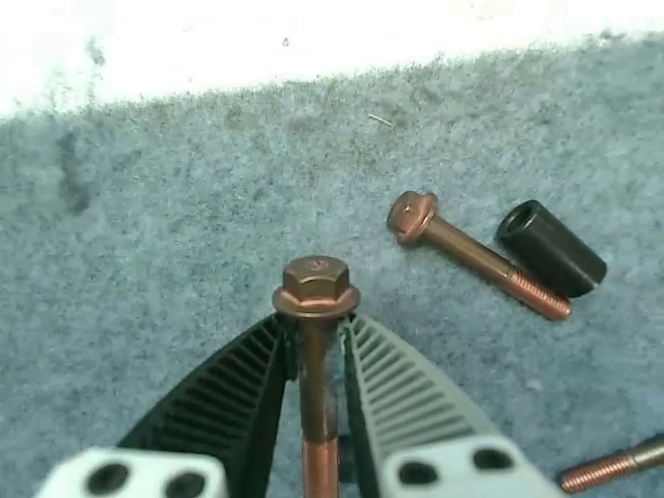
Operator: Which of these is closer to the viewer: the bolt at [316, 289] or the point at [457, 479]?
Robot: The point at [457, 479] is the nearer one.
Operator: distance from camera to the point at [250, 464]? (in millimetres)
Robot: It's about 82 millimetres away.
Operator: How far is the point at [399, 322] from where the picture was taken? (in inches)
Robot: 7.1 inches from the camera.
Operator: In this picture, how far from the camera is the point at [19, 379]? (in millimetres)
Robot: 193 millimetres from the camera.
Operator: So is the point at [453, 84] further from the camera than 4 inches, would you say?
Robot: yes
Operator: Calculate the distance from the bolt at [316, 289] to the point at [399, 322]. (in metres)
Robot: It comes to 0.075 metres.
